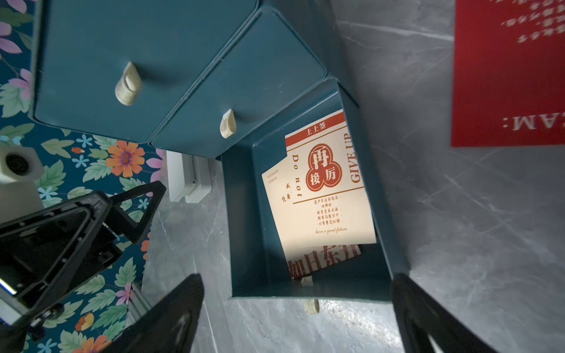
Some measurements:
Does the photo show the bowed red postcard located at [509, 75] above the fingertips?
yep
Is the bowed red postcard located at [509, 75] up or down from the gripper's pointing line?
up
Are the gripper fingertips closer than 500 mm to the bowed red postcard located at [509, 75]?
yep
